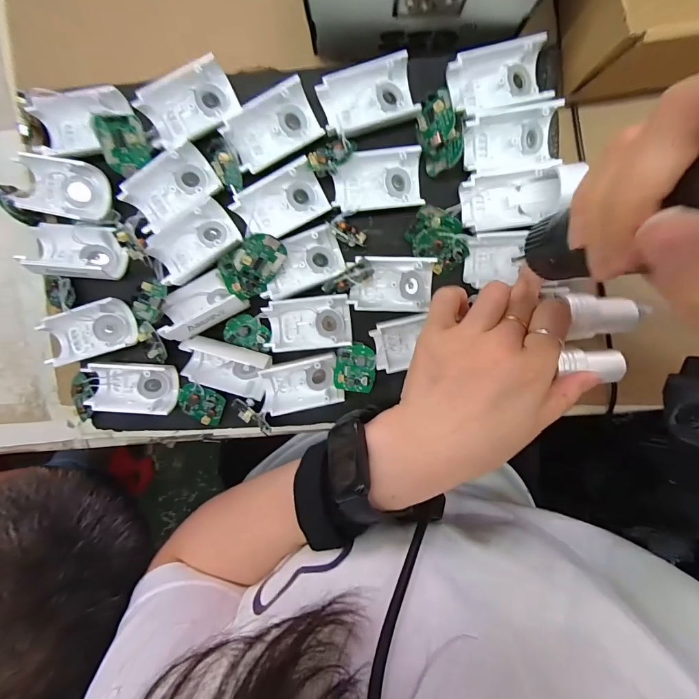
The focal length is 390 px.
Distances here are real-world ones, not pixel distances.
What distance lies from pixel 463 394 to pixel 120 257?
0.25m

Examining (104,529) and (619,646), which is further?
(104,529)

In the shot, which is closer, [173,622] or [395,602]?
[395,602]

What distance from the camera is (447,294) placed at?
8.53 inches

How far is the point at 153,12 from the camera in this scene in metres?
0.28

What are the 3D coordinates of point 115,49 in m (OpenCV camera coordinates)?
(-0.155, -0.198, 0.257)

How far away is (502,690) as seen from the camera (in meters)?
0.18

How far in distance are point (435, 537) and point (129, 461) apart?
88.6 cm

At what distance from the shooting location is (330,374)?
0.914 ft

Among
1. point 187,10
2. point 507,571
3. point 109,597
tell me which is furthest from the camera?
point 187,10

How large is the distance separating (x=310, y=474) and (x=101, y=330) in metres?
0.18

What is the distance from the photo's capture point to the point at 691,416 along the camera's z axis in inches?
6.92

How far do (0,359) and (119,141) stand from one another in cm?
20.3

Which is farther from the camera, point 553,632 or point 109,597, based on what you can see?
point 109,597

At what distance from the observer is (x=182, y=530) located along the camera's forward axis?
294 mm

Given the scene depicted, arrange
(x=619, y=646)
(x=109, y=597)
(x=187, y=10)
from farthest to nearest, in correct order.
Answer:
(x=187, y=10) > (x=109, y=597) > (x=619, y=646)

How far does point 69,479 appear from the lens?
296 millimetres

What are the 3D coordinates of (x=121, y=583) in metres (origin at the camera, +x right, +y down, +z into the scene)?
(-0.155, 0.159, 0.265)

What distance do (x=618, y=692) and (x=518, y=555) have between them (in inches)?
2.61

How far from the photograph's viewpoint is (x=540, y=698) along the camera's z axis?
0.588 feet

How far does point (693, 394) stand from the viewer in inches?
7.02

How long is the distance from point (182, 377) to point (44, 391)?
12.2cm

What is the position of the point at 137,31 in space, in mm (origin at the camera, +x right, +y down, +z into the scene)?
(-146, -219, 268)
